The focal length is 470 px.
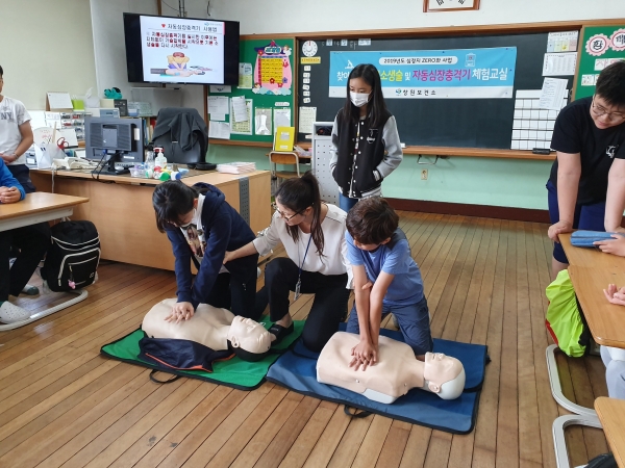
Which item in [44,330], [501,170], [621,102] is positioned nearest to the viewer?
[621,102]

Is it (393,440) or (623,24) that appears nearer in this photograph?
(393,440)

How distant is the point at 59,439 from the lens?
1.63 metres

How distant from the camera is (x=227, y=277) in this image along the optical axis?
245cm

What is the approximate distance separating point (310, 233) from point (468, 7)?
3703mm

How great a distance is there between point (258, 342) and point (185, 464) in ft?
1.93

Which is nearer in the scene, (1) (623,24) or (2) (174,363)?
(2) (174,363)

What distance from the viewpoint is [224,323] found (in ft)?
7.07

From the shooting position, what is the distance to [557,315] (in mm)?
2191

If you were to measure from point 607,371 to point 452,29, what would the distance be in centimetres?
392

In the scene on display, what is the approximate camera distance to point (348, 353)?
1860 mm

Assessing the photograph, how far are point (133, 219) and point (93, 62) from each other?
261 centimetres

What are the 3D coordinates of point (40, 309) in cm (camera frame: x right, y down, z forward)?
(-152, 42, 263)

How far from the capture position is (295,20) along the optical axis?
5250 mm

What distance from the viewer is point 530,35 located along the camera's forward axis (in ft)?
14.5

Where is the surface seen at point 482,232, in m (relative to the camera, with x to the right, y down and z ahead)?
(1.62, -0.01, 4.48)

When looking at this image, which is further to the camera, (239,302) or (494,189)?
(494,189)

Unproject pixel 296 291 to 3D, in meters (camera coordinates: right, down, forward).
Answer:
(-0.07, 0.27, 2.19)

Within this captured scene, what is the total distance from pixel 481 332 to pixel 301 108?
3643 millimetres

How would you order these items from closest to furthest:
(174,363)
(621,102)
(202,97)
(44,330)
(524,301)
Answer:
(621,102)
(174,363)
(44,330)
(524,301)
(202,97)

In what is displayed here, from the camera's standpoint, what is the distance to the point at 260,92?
214 inches

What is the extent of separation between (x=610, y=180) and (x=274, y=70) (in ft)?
13.6

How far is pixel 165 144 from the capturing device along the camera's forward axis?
150 inches
